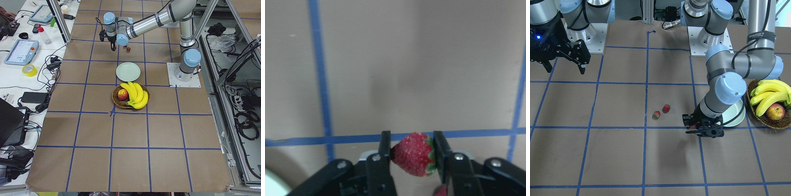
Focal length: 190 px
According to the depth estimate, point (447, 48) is 0.21 meters from the camera.
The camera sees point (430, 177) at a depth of 0.25 meters.
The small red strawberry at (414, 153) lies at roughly 0.13 meters from the camera.
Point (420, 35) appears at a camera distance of 0.20 meters.
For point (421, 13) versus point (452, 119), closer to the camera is point (421, 13).
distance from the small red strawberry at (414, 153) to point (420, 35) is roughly 0.13 meters
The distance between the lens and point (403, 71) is 0.21 meters.
